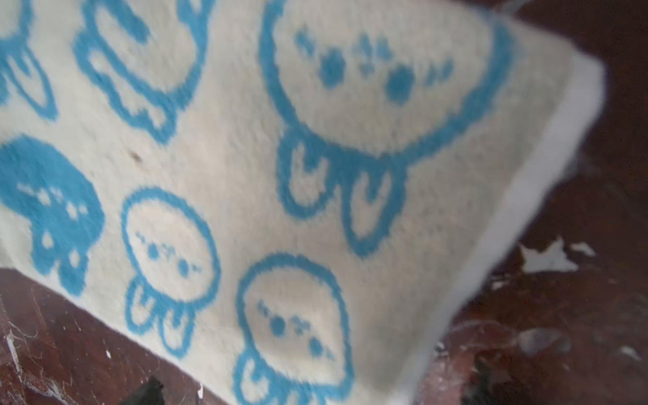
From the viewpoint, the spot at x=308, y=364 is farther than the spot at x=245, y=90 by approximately 2.2 centimetres.
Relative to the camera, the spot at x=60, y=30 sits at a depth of 9.9 centimetres.
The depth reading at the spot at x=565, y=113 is 7.4 centimetres.
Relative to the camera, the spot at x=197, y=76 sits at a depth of 9.1 centimetres.
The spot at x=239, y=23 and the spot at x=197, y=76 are 1.9 centimetres apart.
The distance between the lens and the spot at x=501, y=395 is 9.2 centimetres.
